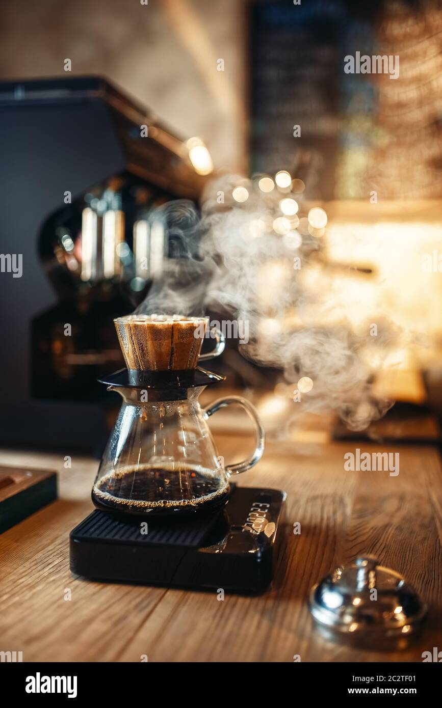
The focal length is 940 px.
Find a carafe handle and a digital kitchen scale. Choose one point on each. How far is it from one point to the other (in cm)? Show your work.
Carafe handle: pixel (258, 432), depth ≈ 85.9 cm
Digital kitchen scale: pixel (186, 545), depth ≈ 75.6 cm
Difference across the image ≈ 10.3 cm
Depth difference = 85.9 - 75.6 = 10.3 cm
Straight-line distance = √(difference across the image² + depth difference²) = √(10.3² + 10.3²) = 14.6 cm
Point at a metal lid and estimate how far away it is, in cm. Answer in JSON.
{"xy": [366, 601], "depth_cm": 71.6}
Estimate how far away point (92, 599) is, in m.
0.76
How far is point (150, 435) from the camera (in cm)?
82.6
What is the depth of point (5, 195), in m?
1.24
